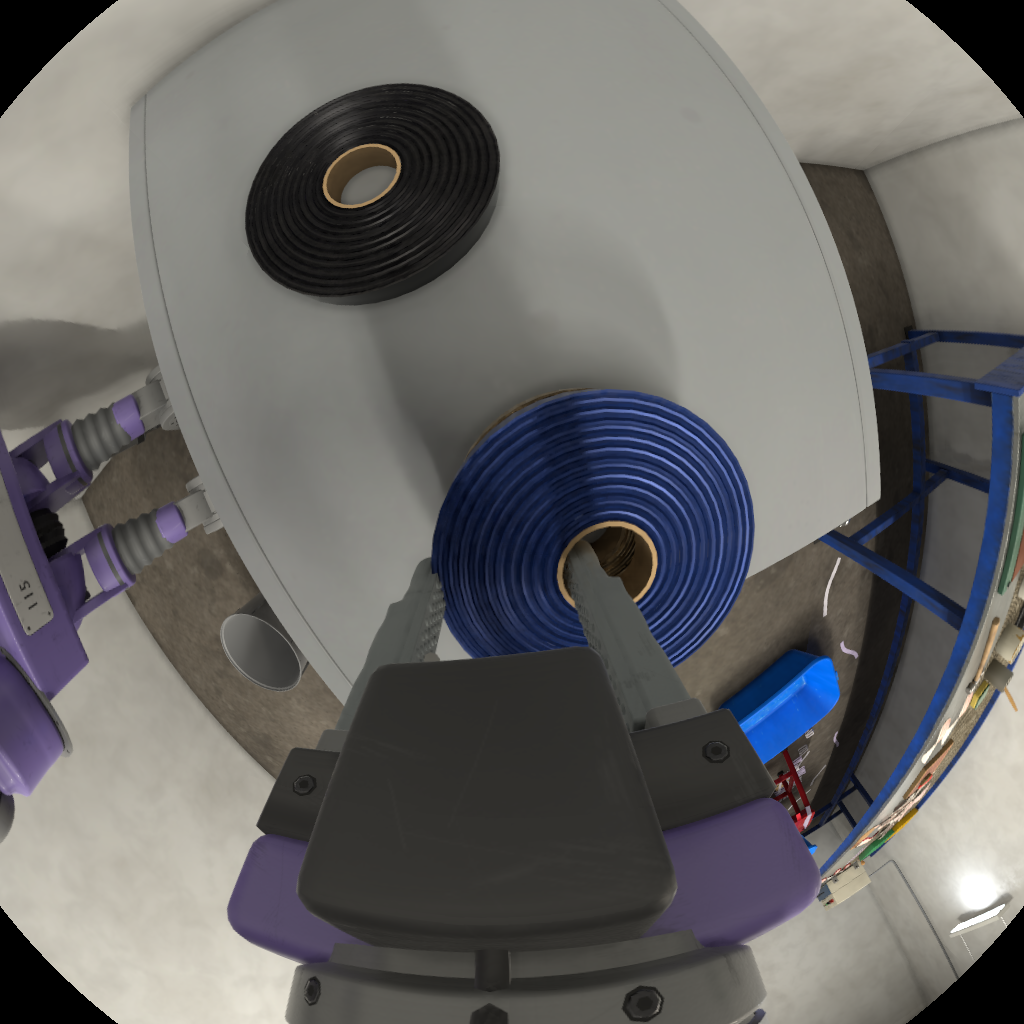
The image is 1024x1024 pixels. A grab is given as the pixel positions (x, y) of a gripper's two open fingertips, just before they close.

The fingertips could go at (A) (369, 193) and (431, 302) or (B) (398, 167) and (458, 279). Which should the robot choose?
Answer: A

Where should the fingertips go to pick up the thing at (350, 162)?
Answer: [[364, 195], [494, 249]]

